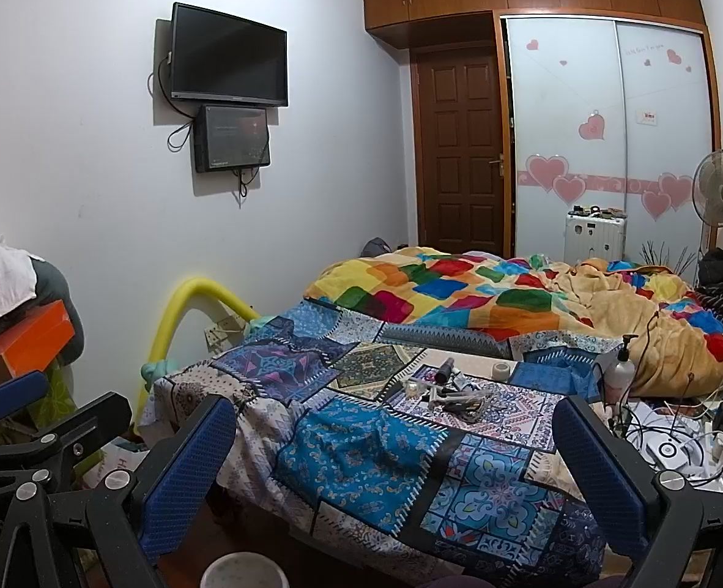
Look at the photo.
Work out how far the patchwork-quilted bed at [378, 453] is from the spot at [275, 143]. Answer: approx. 1.69 m
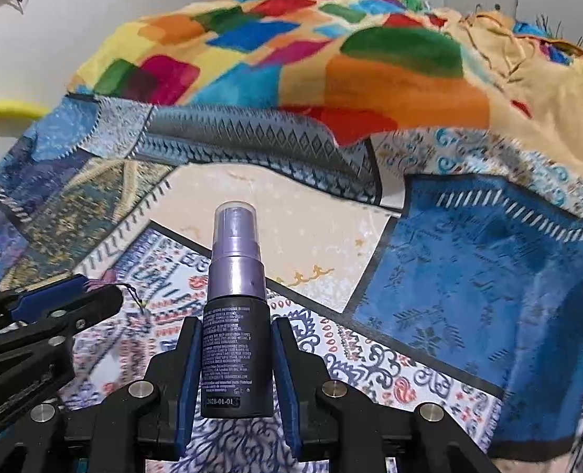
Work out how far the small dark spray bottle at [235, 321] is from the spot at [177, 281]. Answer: approx. 0.15 m
